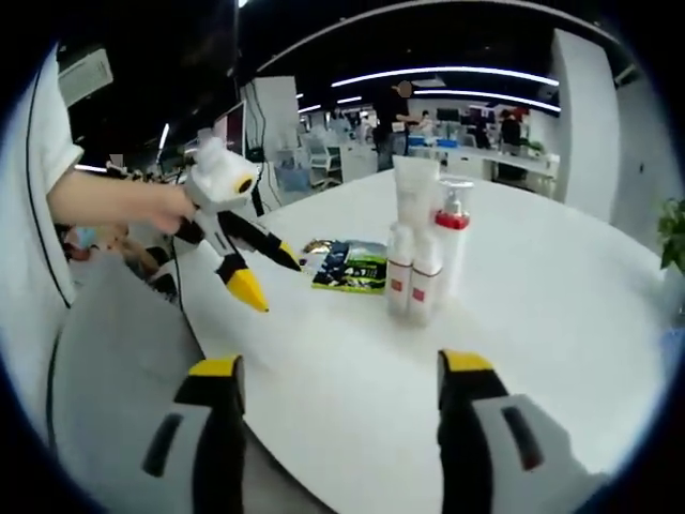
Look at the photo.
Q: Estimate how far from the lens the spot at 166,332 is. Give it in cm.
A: 23.7
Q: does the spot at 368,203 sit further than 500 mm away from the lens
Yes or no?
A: yes
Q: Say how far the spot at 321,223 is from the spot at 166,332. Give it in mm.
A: 434
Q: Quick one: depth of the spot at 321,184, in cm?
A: 356.1
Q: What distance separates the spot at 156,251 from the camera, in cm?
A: 122.5
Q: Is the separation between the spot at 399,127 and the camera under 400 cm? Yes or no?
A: yes
